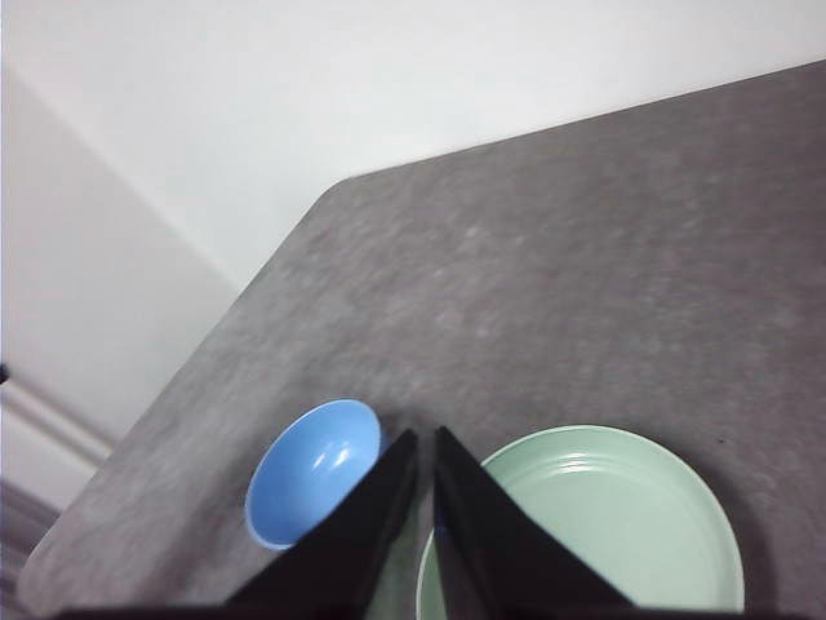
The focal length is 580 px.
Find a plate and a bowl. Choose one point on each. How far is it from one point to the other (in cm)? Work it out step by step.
Plate: at (600, 522), depth: about 38.1 cm
Bowl: at (314, 470), depth: about 54.0 cm
Difference in the image plane: about 21.7 cm
Depth difference = 54.0 - 38.1 = 15.9 cm
Distance = sqrt(difference in the image plane^2 + depth difference^2) = sqrt(21.7^2 + 15.9^2) = 26.9 cm
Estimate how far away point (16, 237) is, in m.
1.276
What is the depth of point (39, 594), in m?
0.658
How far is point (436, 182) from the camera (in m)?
0.855
